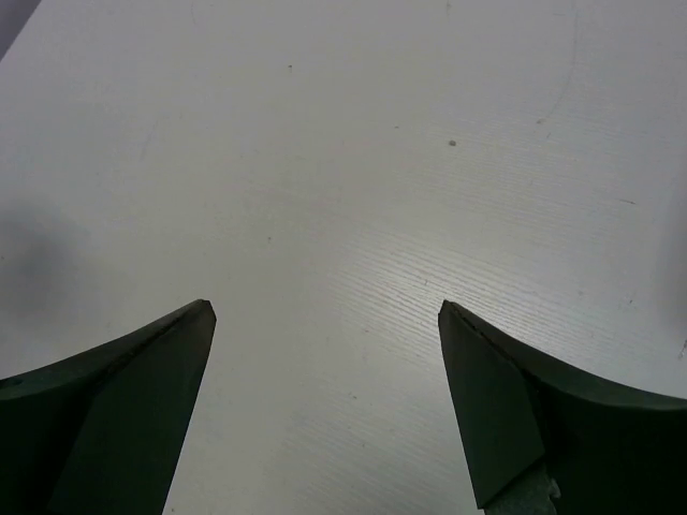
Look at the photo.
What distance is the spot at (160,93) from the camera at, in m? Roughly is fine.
Roughly 0.51 meters

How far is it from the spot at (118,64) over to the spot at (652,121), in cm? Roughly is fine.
Roughly 60 centimeters

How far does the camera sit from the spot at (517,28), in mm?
Roughly 387 millimeters

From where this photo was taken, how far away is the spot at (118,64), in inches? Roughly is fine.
Roughly 22 inches

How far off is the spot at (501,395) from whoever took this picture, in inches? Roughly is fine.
Roughly 4 inches

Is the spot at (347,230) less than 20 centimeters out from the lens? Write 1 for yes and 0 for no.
0

